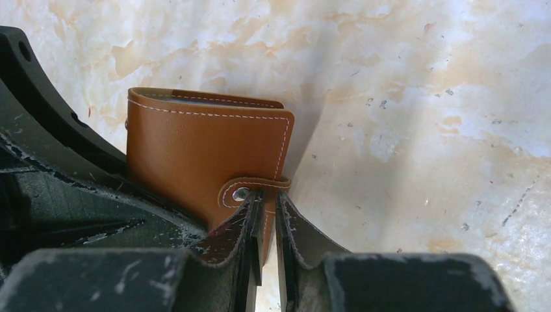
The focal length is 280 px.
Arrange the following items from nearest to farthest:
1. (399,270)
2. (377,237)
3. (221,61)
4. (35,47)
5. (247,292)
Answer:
(399,270) → (247,292) → (377,237) → (221,61) → (35,47)

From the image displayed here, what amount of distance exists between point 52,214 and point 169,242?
0.168ft

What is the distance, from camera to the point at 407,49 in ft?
0.435

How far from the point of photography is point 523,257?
0.116 m

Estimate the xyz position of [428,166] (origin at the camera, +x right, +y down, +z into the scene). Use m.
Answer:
(0.072, 0.004, 0.131)

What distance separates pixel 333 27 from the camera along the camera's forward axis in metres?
0.149

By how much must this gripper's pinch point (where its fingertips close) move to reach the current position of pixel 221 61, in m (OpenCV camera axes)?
(-0.032, -0.084, 0.037)

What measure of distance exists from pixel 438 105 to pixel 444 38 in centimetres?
3.0

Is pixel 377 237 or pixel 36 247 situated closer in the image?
pixel 36 247

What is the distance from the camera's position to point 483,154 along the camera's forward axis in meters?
0.121

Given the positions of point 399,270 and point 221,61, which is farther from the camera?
point 221,61

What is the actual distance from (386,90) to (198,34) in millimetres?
133

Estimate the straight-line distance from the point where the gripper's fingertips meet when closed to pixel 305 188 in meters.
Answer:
0.025

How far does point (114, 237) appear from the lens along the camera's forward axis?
127mm

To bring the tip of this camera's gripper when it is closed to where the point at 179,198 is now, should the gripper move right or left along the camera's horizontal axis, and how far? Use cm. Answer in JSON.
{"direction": "left", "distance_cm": 4.3}

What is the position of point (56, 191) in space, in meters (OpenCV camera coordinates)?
(-0.084, 0.013, 0.106)

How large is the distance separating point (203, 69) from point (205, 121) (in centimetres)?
8.8

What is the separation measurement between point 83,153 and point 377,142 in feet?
0.456

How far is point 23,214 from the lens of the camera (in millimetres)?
105

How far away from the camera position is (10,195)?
100mm

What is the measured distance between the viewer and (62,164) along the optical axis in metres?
0.100

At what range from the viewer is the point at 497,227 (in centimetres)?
11.9

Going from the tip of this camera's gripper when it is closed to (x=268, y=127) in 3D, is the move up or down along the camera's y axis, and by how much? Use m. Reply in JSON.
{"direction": "up", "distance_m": 0.035}

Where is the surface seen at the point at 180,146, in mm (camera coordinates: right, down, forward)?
(-42, -5, 124)

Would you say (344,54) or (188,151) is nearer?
(188,151)

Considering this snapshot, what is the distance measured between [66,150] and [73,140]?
0.018 metres

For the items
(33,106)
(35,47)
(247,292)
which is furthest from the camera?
(35,47)
